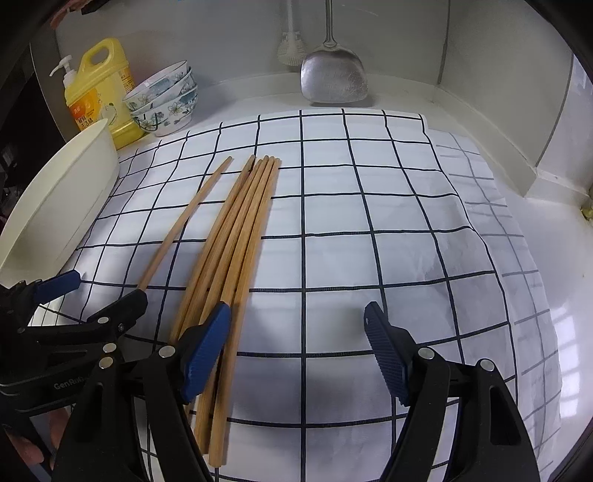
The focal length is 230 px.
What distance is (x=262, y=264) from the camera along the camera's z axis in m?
0.14

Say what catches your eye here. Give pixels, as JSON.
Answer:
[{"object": "raised white ledge", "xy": [500, 148]}]

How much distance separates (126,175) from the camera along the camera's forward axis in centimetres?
22.9

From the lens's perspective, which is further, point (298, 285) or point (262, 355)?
point (298, 285)

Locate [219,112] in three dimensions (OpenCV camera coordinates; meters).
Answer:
(-0.126, -0.227, 0.301)

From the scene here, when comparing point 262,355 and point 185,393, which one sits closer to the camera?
point 185,393

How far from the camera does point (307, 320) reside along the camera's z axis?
123 millimetres

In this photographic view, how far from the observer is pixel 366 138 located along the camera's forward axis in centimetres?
20.6

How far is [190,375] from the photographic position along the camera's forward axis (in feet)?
0.22

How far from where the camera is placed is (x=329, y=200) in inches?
6.66

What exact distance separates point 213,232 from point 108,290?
106 millimetres

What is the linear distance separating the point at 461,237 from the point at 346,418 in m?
0.14

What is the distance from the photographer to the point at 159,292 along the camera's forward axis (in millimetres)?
135

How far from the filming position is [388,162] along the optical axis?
0.19 meters

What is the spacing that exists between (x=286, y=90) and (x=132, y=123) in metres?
0.27

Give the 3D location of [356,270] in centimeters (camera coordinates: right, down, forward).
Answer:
(3.6, 1.1, 13.6)

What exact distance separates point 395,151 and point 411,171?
3.0cm

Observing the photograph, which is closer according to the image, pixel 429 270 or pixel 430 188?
pixel 429 270
